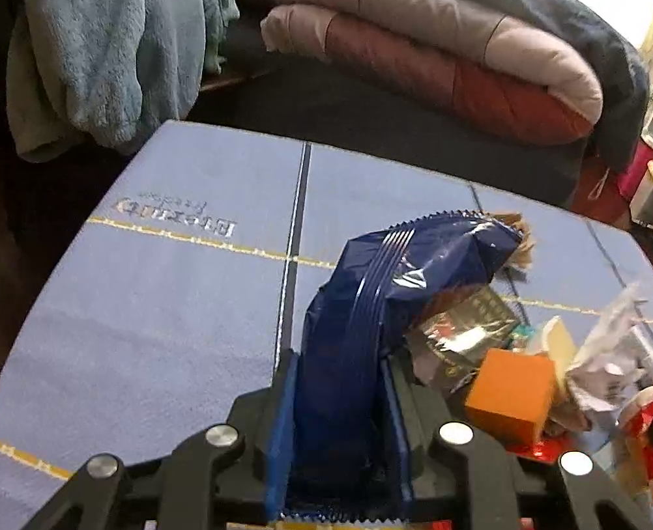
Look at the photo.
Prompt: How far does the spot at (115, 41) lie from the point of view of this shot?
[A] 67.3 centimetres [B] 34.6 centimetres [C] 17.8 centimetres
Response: [B]

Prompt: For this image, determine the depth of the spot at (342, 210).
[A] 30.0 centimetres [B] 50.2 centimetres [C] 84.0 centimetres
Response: [A]

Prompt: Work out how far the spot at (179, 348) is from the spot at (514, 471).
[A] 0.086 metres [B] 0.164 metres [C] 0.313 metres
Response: [B]

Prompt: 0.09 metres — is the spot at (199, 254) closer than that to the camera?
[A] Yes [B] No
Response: [B]

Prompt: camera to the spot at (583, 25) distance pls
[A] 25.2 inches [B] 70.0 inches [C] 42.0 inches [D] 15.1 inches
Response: [D]

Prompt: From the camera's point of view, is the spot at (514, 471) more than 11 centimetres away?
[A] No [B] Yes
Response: [A]

